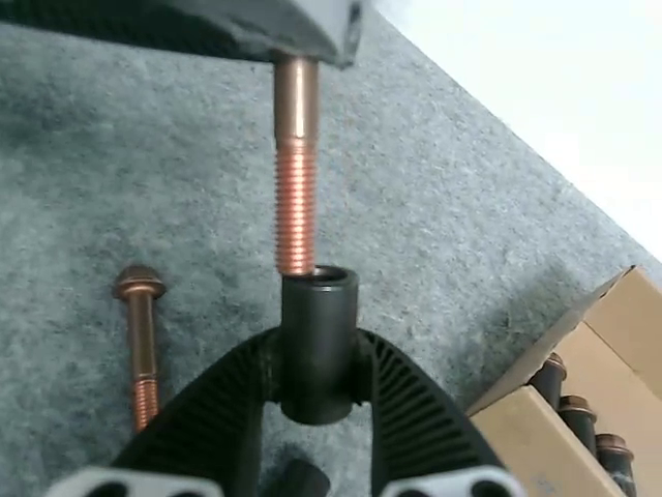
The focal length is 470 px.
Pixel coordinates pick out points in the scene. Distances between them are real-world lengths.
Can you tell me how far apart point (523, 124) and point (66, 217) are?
0.361 meters

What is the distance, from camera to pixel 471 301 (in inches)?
10.49

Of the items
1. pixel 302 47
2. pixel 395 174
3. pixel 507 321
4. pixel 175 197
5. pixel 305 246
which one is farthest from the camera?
pixel 395 174

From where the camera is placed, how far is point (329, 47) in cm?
8.5

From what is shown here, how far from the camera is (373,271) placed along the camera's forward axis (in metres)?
0.249

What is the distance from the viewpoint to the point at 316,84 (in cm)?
9.9

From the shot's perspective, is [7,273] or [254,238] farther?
[254,238]

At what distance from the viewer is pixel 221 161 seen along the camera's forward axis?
0.831 ft

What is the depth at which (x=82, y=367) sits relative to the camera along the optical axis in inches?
6.55

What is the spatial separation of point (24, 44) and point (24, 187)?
0.100m

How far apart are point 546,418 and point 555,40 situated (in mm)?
313

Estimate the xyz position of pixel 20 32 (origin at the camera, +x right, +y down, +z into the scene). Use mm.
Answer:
(-173, -116, 248)

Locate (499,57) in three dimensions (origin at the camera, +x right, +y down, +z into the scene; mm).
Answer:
(132, -163, 398)

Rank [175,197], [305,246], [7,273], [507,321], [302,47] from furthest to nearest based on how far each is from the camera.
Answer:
1. [507,321]
2. [175,197]
3. [7,273]
4. [305,246]
5. [302,47]

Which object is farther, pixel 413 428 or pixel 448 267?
pixel 448 267

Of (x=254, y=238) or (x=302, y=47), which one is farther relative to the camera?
(x=254, y=238)

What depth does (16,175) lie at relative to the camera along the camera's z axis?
20.0cm

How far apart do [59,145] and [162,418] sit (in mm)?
183

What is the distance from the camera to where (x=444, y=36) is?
418 millimetres

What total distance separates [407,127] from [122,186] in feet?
0.691

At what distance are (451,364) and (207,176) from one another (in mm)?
157

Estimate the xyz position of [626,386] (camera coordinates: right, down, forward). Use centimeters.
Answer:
(16.5, 8.1, 27.4)

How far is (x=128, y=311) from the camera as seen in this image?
0.180m
